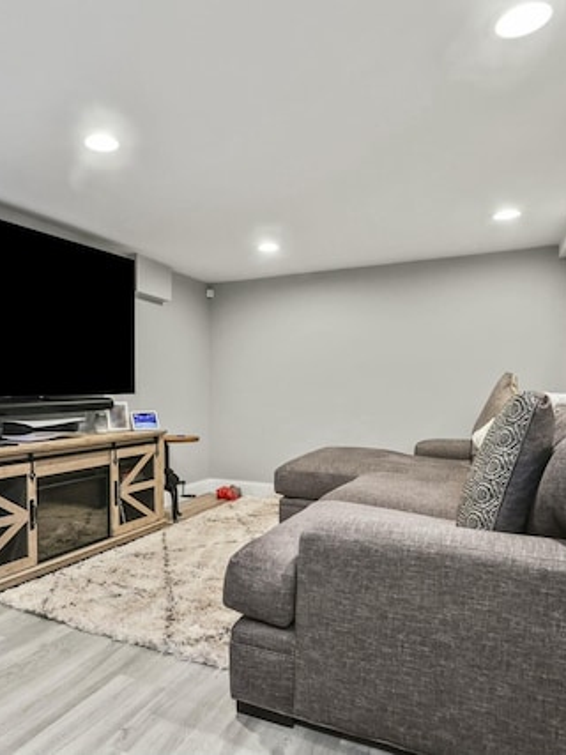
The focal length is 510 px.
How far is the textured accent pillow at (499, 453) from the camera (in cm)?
143.4
